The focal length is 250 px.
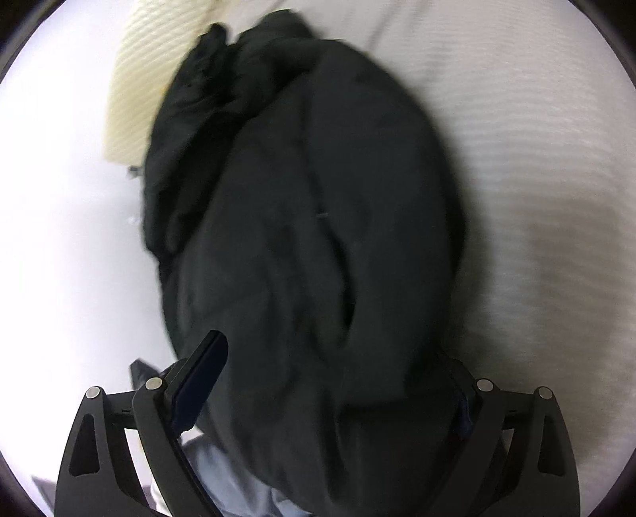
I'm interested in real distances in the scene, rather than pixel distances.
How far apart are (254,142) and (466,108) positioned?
166 millimetres

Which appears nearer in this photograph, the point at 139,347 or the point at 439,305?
the point at 439,305

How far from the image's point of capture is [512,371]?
94 mm

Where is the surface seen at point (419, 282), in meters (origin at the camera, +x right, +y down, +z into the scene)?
(0.042, 0.007, 0.091)

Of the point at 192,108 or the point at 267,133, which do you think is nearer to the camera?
the point at 267,133

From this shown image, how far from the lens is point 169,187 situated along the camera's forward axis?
260 millimetres

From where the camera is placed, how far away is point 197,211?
0.296 meters

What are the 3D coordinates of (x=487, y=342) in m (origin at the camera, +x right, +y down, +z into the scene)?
(0.097, 0.044, 0.108)

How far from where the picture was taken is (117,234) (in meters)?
1.268

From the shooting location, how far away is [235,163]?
210 mm

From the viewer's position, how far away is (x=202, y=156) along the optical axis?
233 millimetres

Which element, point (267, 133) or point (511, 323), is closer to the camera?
point (511, 323)

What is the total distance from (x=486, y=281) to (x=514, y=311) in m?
0.025

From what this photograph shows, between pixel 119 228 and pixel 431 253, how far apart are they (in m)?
1.871

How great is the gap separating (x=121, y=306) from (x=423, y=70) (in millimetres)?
1678

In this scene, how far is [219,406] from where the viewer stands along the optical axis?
0.532 ft

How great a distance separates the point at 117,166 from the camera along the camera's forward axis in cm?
109.6

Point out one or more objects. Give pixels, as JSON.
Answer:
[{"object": "pale blue garment", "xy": [231, 477]}]
